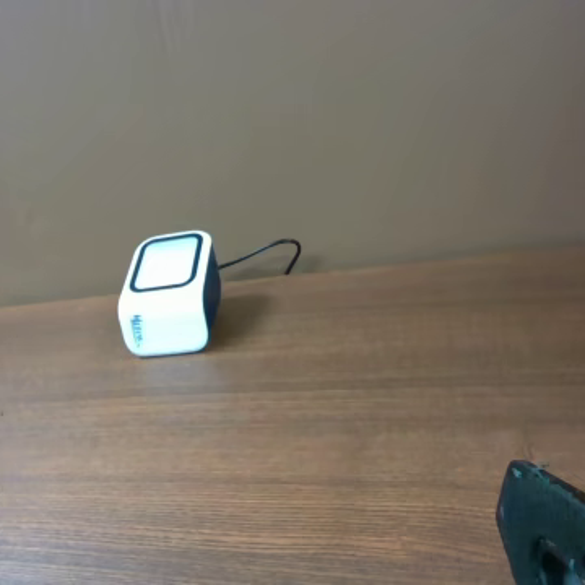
Along where the gripper points, the separation between its tips and the white barcode scanner is 407 millimetres.
Relative to the jaws, the side-to-side position of the white barcode scanner is 75 millimetres to the left.
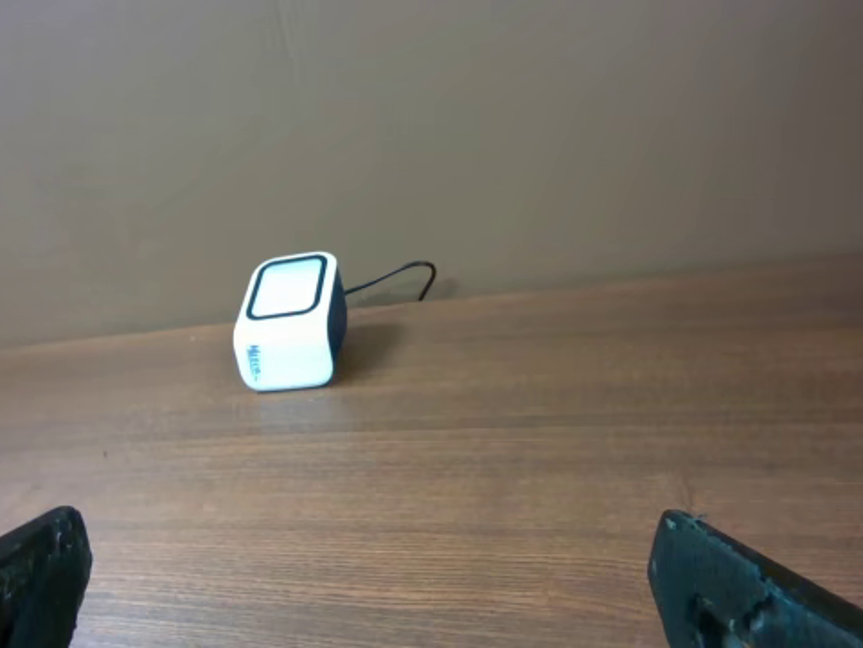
Along where the gripper points, the separation between its tips and the white barcode scanner is 408 millimetres.
Relative to the jaws, the side-to-side position of the white barcode scanner is 71 millimetres to the left.
